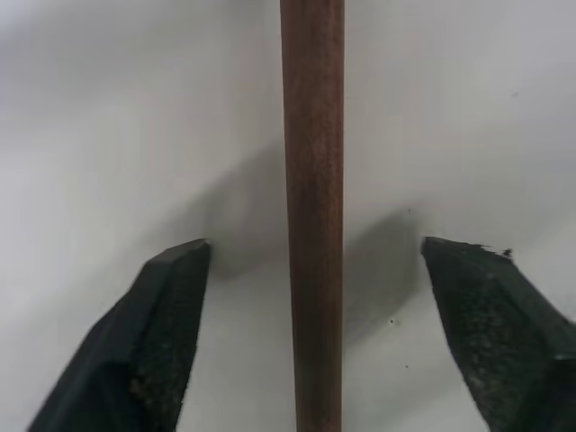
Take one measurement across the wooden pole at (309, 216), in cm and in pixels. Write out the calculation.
Actual size: about 1.2 cm
Opposite edges: (289, 216), (342, 216)
Size in pixels = 342 - 289 = 53 px
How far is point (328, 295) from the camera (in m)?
0.087
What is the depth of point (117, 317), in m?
0.064
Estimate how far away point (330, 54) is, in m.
0.073
